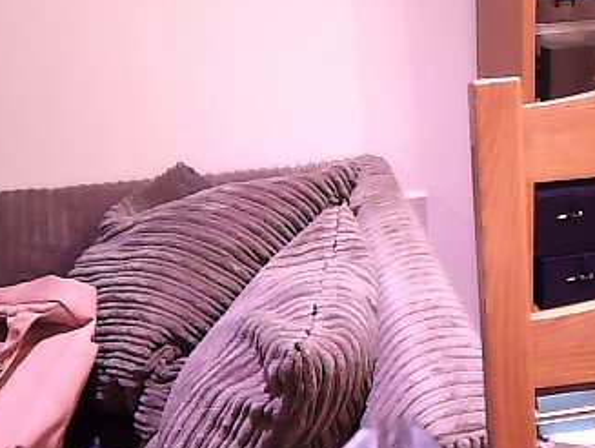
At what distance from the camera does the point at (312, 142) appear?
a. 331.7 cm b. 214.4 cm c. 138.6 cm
c.
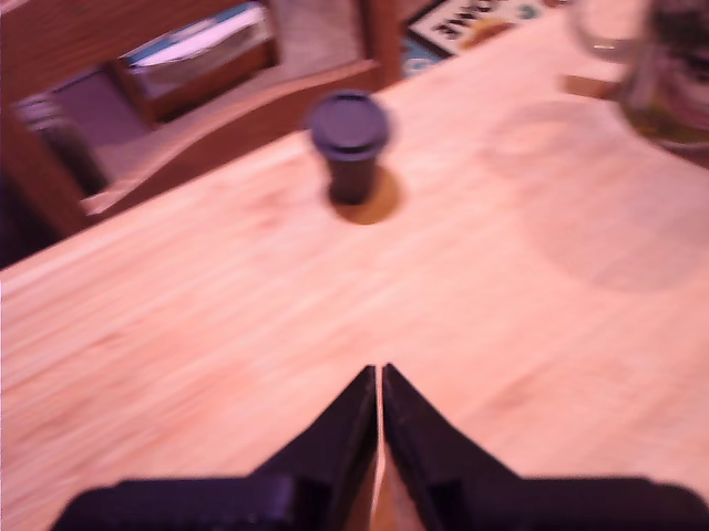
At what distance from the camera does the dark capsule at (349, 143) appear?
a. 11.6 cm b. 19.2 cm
b.
